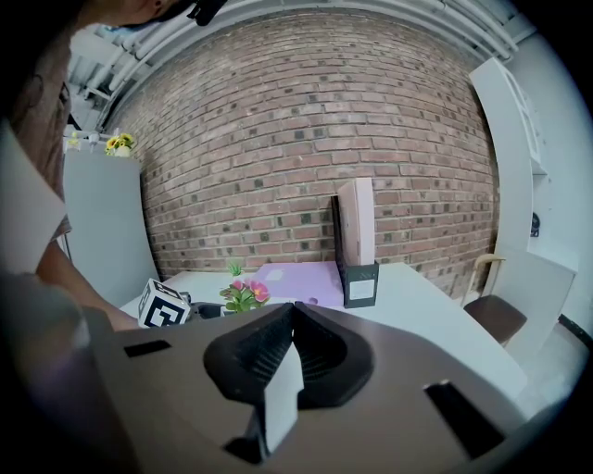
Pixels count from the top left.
the point at x=295, y=172 camera depth ... 543 mm.
the point at x=394, y=289 range from camera ... 385 mm.
depth to the point at x=356, y=126 ... 473 mm.
the point at x=297, y=140 depth (from camera) ... 512 mm.
greater camera distance (the point at x=175, y=299, the point at x=314, y=287) ... The point at x=314, y=287.
